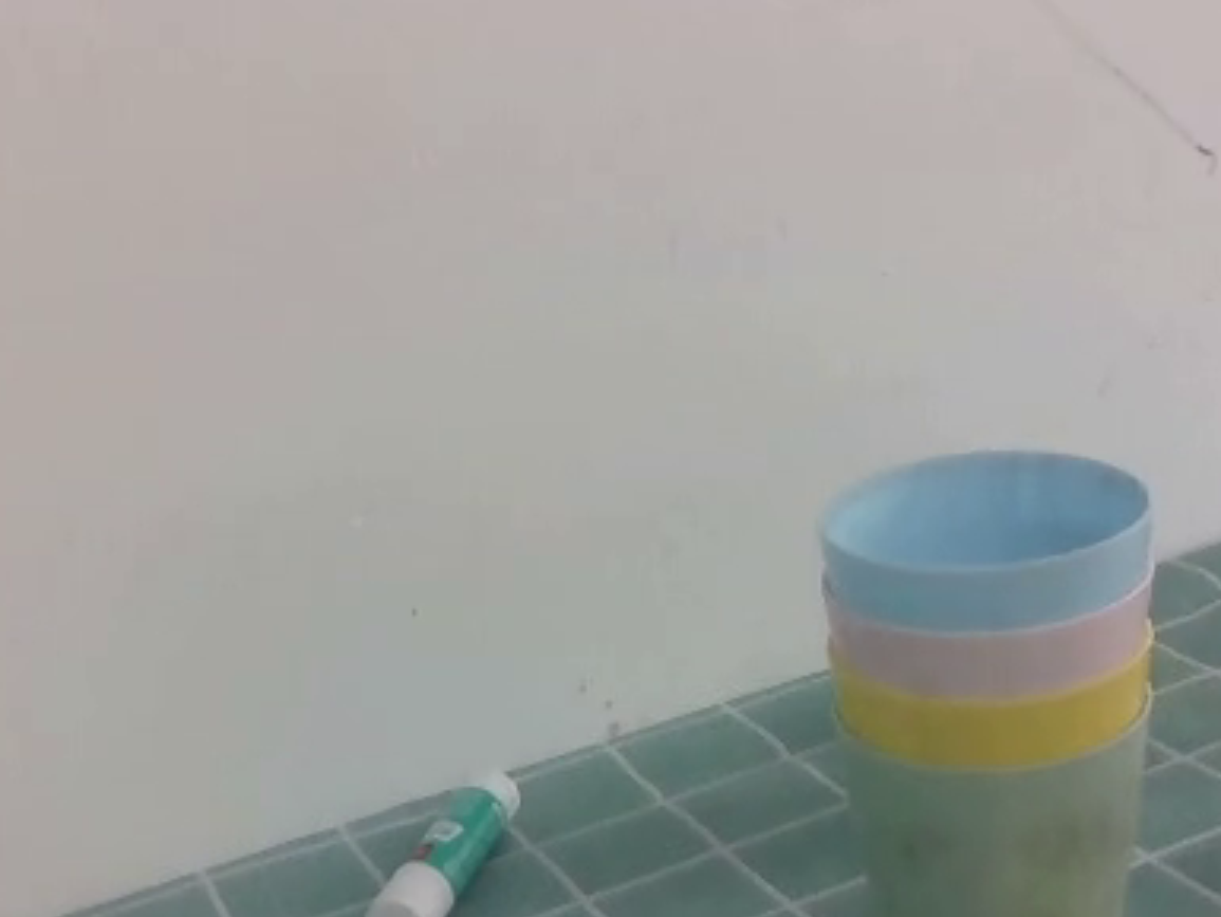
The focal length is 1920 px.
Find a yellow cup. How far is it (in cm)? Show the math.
Location: (933, 731)
Edge pixels: (842, 712), (1143, 694)
Apparent size = sqrt((1143 - 842)^2 + (712 - 694)^2) = 302 px
Actual size: about 7.2 cm
Depth = focal length * actual size / apparent size = 1920 * 7.2 / 302 = 45.8 cm
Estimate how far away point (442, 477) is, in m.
0.627
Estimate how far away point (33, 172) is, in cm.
53.9
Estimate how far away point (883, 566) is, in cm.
44.2
